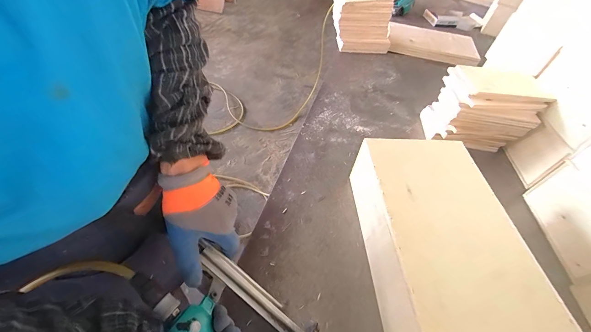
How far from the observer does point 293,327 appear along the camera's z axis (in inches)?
15.04

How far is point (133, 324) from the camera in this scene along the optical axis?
29.8cm

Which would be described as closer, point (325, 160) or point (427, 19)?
point (325, 160)

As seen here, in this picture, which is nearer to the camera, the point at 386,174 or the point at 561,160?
the point at 386,174

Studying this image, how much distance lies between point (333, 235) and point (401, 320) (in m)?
0.19

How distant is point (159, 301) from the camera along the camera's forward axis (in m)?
0.33

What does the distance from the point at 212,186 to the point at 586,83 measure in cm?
102.1

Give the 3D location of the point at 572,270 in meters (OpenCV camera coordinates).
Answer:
(0.531, 0.199, 0.516)

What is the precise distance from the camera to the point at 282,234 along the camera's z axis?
0.52m

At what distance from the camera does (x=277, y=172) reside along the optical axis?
1.61 m

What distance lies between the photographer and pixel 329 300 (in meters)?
0.45

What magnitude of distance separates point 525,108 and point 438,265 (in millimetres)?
470

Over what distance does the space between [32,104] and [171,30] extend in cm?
20.1

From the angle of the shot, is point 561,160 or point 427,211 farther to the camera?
point 561,160

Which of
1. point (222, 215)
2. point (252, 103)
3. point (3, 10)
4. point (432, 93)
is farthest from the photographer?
point (252, 103)

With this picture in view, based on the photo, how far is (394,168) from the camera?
481 millimetres

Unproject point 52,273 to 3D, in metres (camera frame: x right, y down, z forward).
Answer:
(-0.281, 0.124, 0.311)

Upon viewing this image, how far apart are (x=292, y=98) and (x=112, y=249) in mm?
1841

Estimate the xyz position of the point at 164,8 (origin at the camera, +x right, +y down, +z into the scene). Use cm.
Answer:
(-15.7, -18.9, 32.3)

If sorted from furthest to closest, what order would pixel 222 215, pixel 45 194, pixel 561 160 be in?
pixel 561 160, pixel 222 215, pixel 45 194

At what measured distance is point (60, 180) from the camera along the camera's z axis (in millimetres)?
229

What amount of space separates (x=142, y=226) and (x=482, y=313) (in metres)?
0.46

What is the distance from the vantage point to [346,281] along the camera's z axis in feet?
1.53
